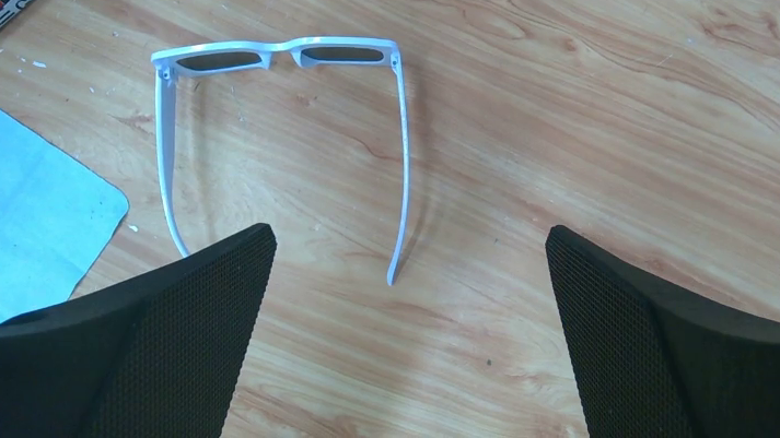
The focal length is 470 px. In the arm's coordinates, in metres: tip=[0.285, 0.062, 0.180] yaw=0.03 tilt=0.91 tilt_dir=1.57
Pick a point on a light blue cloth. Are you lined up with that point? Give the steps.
Light blue cloth: at (46, 209)
Going straight down, the gripper lands at: (409, 216)
Offset right in the picture ≈ -0.240 m
Offset up in the picture ≈ 0.002 m
Picture right, in the arm's axes = (cos(yaw), sin(yaw)) = (cos(0.03), sin(0.03)) = (1.000, 0.030)
Picture up, in the arm's axes = (-sin(yaw), cos(yaw)) = (-0.030, 1.000)
Move = offset right * picture right + offset up * picture up = -0.240 * (1.000, 0.030) + 0.002 * (-0.030, 1.000) = (-0.240, -0.005) m
Target = tip + move = (0.285, 0.062) + (-0.240, -0.005) = (0.045, 0.057) m
Length of the move = sqrt((-0.240)^2 + (-0.005)^2) = 0.240 m
Lined up (within 0.02 m)? 0.240 >= 0.02, so no
